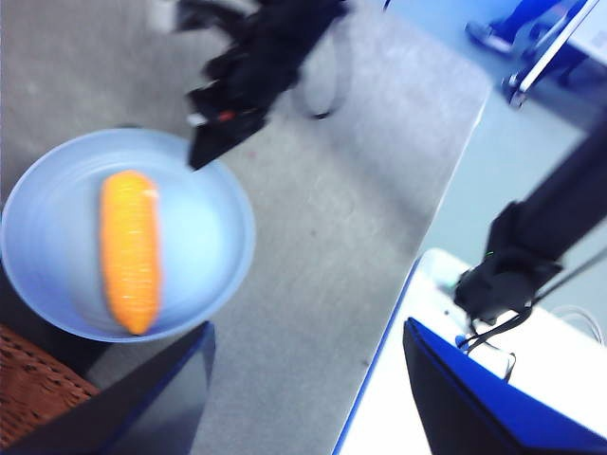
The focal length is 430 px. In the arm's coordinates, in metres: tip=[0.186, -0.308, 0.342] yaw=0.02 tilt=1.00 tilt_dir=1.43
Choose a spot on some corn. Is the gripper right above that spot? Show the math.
Corn: pixel (130, 247)
Spot straight below the gripper: below the image
Offset right in the image ≈ -0.112 m
Offset up in the image ≈ 0.172 m
Image right, in the arm's axes = (cos(yaw), sin(yaw)) = (cos(0.02), sin(0.02)) = (1.000, 0.020)
Image up, in the arm's axes = (-sin(yaw), cos(yaw)) = (-0.020, 1.000)
Move = offset right × image right + offset up × image up = -0.112 × (1.000, 0.020) + 0.172 × (-0.020, 1.000) = (-0.115, 0.170) m
Goal = tip + move = (0.186, -0.308) + (-0.115, 0.170) = (0.071, -0.138) m
Length of the move = √((-0.115)² + 0.170²) = 0.205 m
Lined up (within 0.02 m)? 0.205 ≥ 0.02, so no
